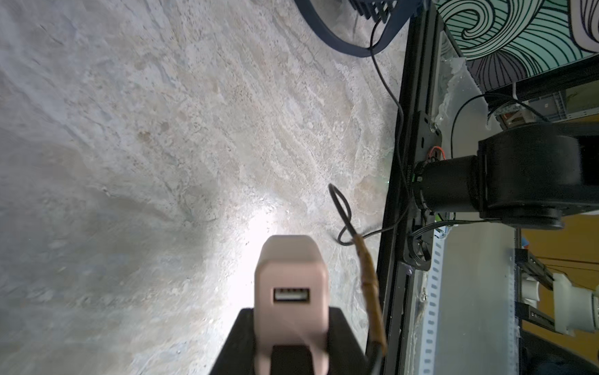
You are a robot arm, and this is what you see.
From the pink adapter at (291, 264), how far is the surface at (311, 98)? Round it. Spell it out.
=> Seven inches.
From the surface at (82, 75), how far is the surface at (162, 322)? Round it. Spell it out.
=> Six inches.
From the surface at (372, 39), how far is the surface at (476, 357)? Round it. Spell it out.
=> Nineteen inches.
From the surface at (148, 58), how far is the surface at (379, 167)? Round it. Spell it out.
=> Nine inches.
